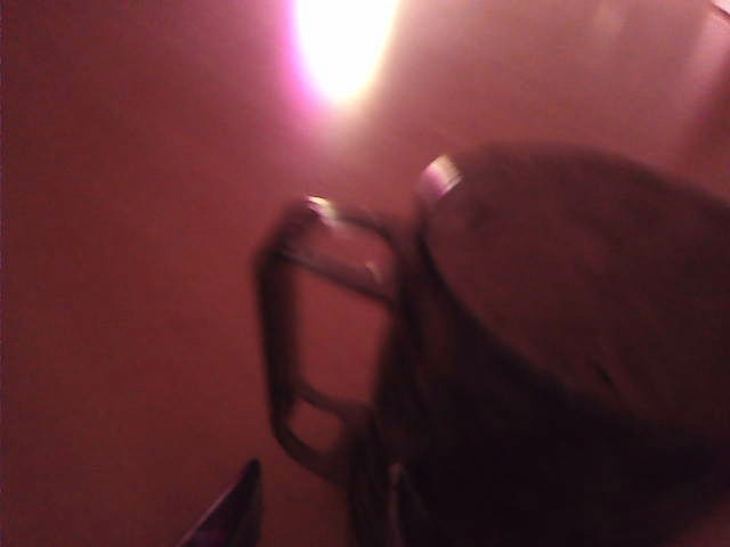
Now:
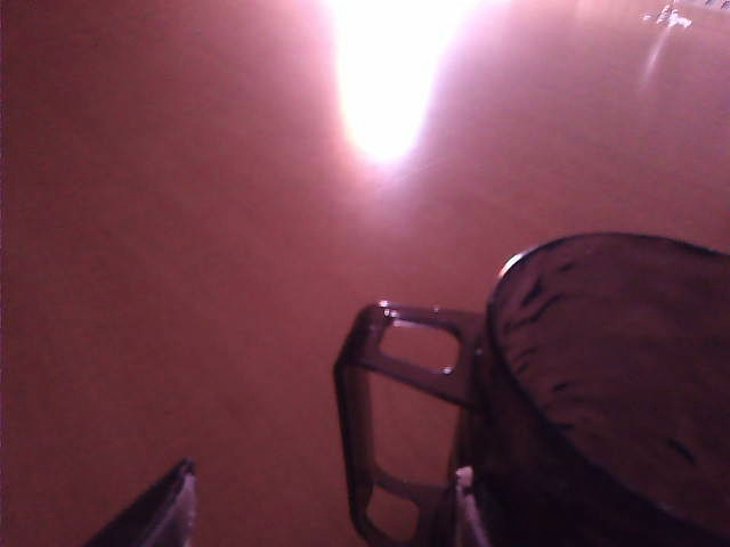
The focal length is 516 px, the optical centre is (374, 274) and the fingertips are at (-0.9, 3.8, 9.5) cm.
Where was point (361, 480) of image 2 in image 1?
[283, 390]
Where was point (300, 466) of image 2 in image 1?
[233, 384]
